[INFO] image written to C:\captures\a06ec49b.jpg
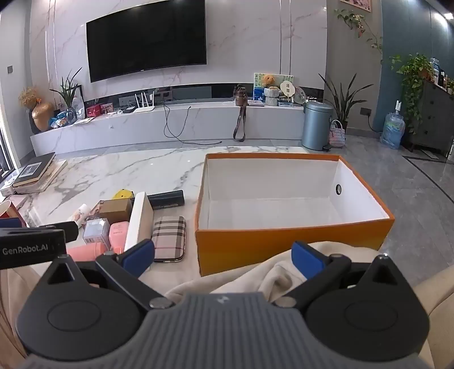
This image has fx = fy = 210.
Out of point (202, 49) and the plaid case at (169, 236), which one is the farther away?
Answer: point (202, 49)
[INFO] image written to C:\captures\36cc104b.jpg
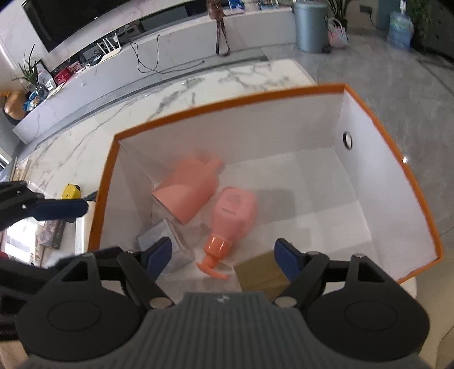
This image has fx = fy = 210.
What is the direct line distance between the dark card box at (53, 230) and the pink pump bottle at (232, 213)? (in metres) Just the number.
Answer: 0.34
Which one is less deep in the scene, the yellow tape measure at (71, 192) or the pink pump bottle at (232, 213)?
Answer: pink pump bottle
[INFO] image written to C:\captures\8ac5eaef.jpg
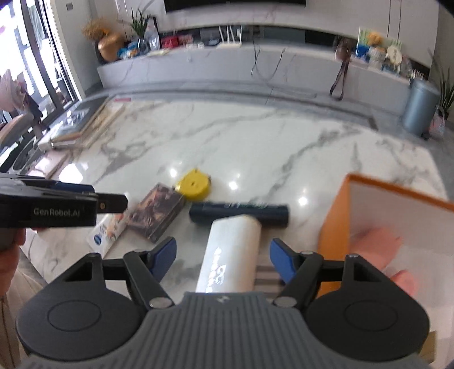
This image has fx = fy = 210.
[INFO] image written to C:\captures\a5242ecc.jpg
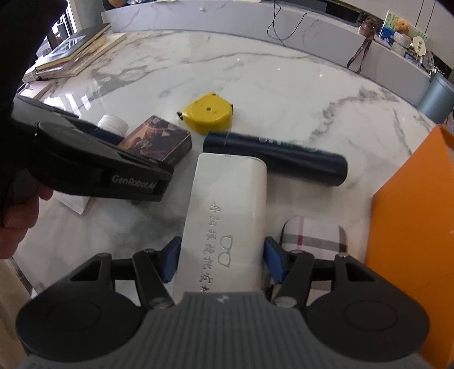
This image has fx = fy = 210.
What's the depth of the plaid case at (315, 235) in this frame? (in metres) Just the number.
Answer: 0.15
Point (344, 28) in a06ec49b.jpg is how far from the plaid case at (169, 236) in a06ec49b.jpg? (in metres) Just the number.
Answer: 2.39
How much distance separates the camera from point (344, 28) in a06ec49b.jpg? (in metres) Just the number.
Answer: 1.40
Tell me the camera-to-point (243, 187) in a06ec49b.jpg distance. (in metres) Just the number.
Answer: 0.44
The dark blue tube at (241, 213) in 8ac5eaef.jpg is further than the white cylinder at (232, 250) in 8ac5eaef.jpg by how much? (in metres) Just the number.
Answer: 0.04
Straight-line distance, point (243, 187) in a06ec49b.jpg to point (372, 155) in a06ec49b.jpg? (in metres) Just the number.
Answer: 1.85
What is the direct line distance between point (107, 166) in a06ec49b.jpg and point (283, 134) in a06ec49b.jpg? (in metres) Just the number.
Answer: 1.57
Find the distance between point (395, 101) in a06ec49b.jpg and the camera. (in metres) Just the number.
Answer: 1.73
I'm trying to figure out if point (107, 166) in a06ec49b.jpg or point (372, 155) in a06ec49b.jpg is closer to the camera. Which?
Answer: point (107, 166) in a06ec49b.jpg
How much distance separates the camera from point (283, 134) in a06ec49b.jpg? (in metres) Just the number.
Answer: 1.83
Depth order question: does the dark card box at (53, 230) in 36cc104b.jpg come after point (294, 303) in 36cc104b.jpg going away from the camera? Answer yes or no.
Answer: Yes
